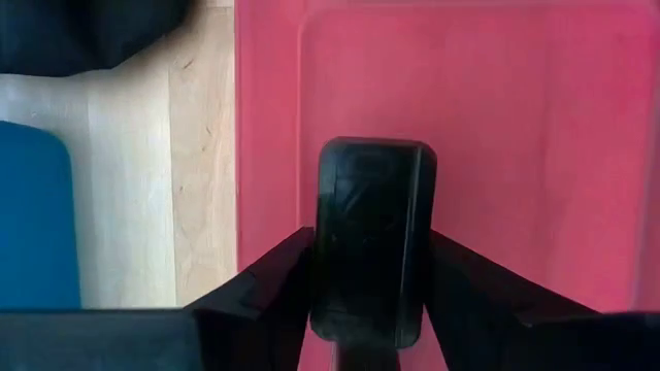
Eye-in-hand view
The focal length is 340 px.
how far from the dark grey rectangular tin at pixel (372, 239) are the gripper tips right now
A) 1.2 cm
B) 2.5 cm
B
